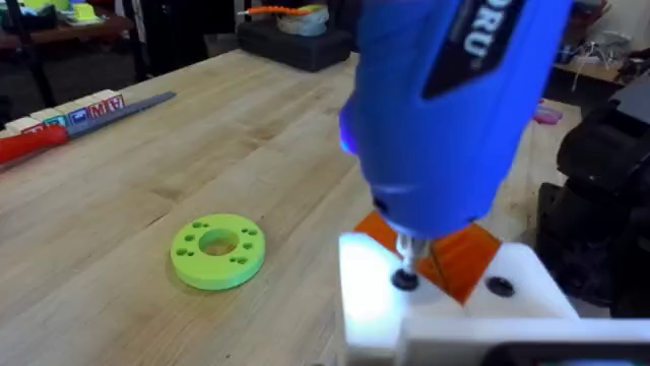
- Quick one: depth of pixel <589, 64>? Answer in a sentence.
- It's about 166.1 centimeters away.
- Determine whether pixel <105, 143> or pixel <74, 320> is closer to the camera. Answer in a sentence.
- Pixel <74, 320> is nearer.
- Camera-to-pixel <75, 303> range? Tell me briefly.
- 31.6 centimeters, roughly.
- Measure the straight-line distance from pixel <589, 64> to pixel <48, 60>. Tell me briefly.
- Roughly 351.6 centimeters in a straight line.
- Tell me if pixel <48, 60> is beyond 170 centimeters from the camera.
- Yes.
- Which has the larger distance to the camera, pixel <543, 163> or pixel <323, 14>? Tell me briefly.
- Farther: pixel <323, 14>
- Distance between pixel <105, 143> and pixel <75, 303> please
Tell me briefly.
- About 27.5 centimeters apart.
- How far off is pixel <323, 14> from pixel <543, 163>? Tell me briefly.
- Estimated: 57.3 centimeters.
